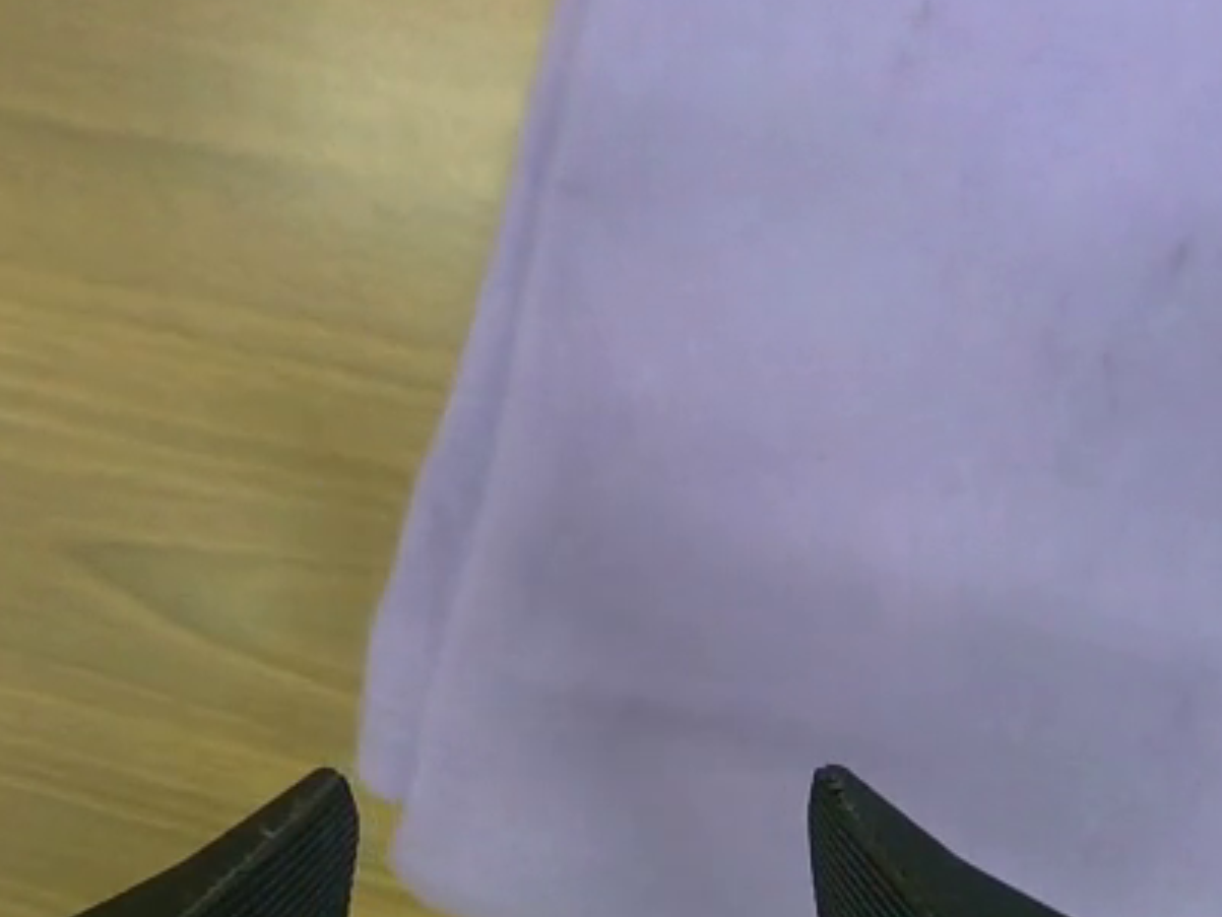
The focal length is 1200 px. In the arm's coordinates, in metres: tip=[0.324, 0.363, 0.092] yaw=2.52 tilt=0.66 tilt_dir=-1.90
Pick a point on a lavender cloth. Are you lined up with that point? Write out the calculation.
Lavender cloth: pixel (1025, 391)
Spot straight below the gripper: (674, 657)
Offset right in the image ≈ 0.057 m
Offset up in the image ≈ 0.047 m
Image right, in the arm's axes = (cos(yaw), sin(yaw)) = (cos(2.52), sin(2.52)) = (-0.813, 0.582)
Image up, in the arm's axes = (-sin(yaw), cos(yaw)) = (-0.582, -0.813)
Move = offset right * image right + offset up * image up = 0.057 * (-0.813, 0.582) + 0.047 * (-0.582, -0.813) = (-0.074, -0.005) m
Goal = tip + move = (0.324, 0.363) + (-0.074, -0.005) = (0.250, 0.358) m
Distance to move = sqrt((-0.074)^2 + (-0.005)^2) = 0.074 m
Lined up (within 0.02 m)? 0.074 >= 0.02, so no
